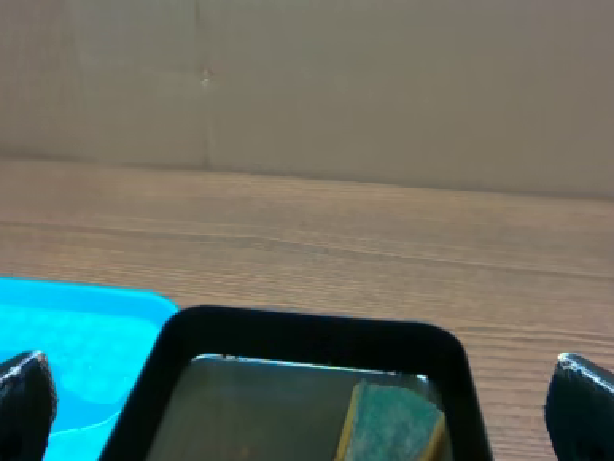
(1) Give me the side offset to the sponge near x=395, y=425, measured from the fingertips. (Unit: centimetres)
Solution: Right 5.0 centimetres
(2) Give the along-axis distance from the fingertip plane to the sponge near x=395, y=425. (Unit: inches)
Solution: 4.8 inches
